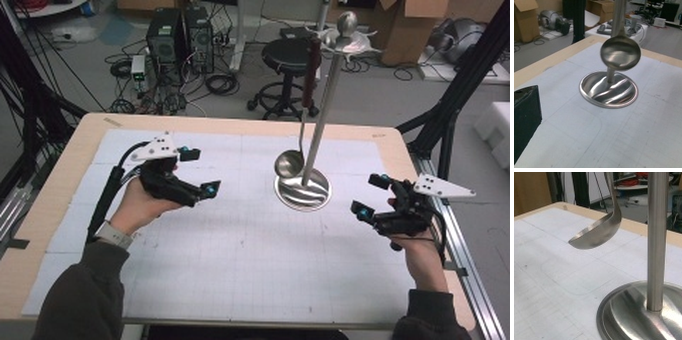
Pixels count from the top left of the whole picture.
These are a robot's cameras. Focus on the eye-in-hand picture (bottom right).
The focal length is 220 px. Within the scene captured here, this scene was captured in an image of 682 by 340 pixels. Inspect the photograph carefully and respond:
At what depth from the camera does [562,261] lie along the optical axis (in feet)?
1.441

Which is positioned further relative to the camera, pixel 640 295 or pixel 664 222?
pixel 640 295

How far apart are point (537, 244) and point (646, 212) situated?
86.71 inches

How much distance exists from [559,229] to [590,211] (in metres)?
0.168

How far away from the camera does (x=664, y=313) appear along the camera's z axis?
0.965 ft

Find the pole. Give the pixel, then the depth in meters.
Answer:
[657,218], 0.220 meters

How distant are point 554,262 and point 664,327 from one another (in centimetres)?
24.5

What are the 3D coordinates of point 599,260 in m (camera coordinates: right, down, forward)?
(0.002, 0.009, 0.430)

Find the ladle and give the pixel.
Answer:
(596,235)

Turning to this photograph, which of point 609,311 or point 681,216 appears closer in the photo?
point 609,311

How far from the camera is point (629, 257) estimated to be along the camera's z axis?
0.430 meters

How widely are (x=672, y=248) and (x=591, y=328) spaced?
0.241m

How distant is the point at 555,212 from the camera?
0.720 m

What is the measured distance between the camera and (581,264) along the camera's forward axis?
42.2 centimetres

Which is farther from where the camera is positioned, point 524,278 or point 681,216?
point 681,216

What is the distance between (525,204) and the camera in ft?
6.902

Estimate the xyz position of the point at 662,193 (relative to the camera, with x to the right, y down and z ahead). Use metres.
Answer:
(0.058, -0.057, 0.208)

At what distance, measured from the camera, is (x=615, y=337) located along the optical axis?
0.880 ft

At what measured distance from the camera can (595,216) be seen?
660 mm
